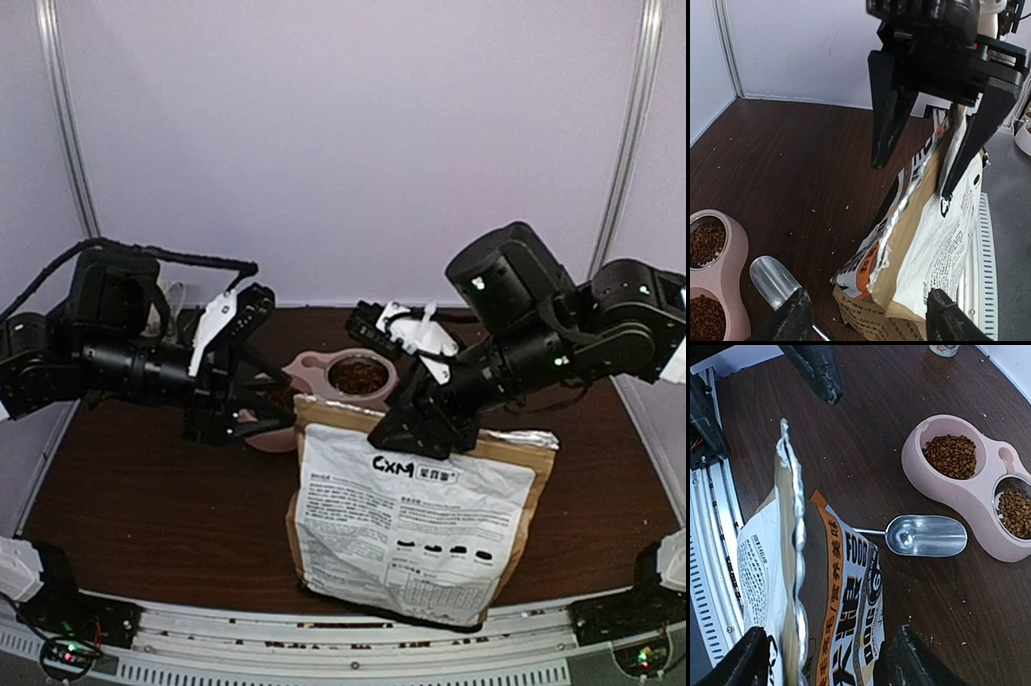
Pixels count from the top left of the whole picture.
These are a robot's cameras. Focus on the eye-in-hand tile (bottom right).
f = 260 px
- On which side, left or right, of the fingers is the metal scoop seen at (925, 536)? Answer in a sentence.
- For alignment with the metal scoop seen at (925, 536), the direction of travel is right.
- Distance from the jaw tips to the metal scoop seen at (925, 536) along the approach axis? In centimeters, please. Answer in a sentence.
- The approach-axis offset between the TCP and the metal scoop seen at (925, 536) is 23.5 centimeters.
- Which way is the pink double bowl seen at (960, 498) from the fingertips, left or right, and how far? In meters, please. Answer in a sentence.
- Measured left/right from the fingertips, the pink double bowl seen at (960, 498) sits 0.209 meters to the right.
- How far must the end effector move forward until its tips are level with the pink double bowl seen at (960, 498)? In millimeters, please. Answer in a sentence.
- The pink double bowl seen at (960, 498) lies ahead of the gripper tips, along the gripper axis, by 281 millimeters.
